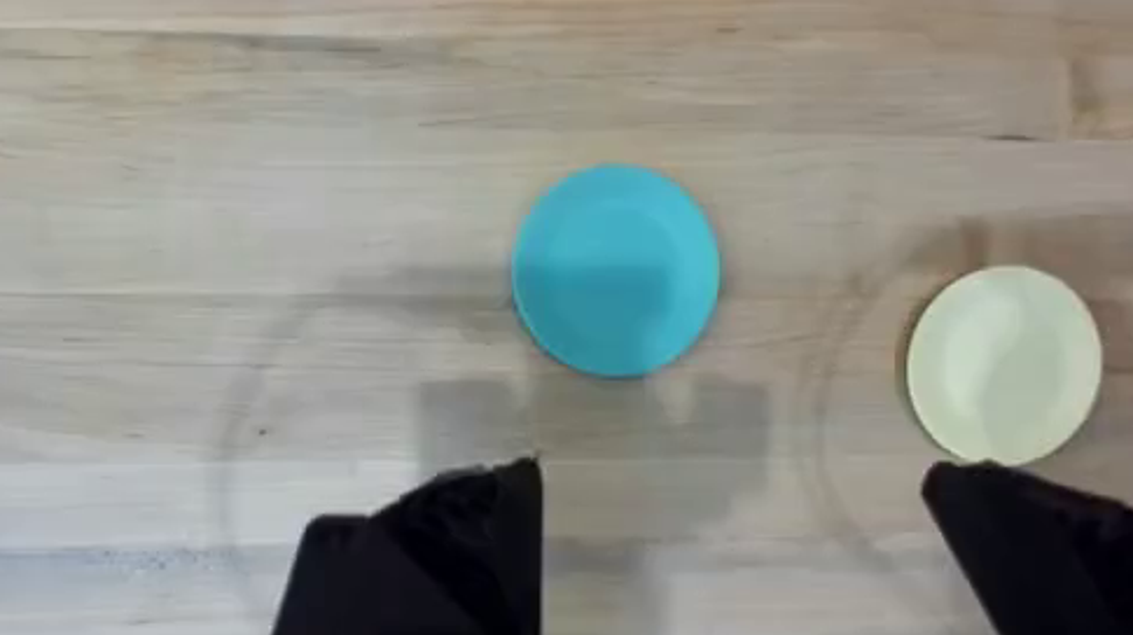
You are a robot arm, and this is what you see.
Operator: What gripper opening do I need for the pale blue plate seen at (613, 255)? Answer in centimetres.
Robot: 11.4 cm
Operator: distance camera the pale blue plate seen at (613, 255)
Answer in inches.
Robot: 18.6 in
